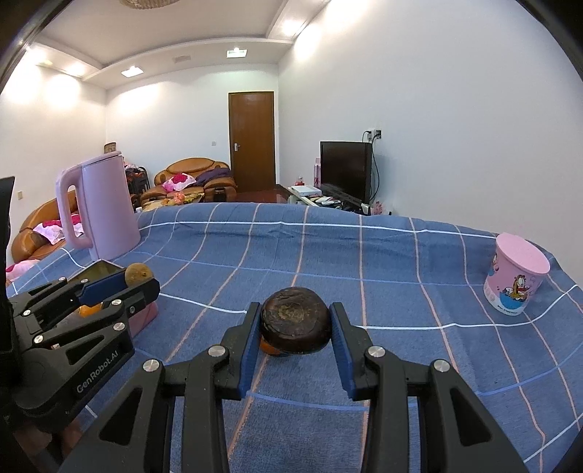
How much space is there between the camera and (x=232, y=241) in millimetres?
369

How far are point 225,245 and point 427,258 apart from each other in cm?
32.7

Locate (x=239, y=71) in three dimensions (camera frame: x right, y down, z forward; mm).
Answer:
(-1045, -3450, 3180)

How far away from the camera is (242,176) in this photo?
4109 mm

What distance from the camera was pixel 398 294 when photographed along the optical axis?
0.855 ft

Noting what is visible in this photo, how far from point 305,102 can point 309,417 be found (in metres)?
3.175

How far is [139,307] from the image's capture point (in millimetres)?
121

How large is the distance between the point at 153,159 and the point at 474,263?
181.31 inches

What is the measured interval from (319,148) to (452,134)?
5.858 ft

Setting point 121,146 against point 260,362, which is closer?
point 260,362

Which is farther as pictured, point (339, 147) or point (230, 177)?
point (230, 177)

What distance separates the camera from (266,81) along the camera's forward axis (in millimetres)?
3421

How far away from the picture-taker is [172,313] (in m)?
0.232

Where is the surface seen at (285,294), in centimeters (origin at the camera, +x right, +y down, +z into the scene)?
(-0.4, 2.3, 11.6)

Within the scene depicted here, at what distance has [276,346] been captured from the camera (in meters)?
0.103

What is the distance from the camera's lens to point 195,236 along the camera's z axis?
0.390 meters

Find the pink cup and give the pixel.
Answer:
(515, 280)

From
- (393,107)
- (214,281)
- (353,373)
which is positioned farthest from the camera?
(393,107)
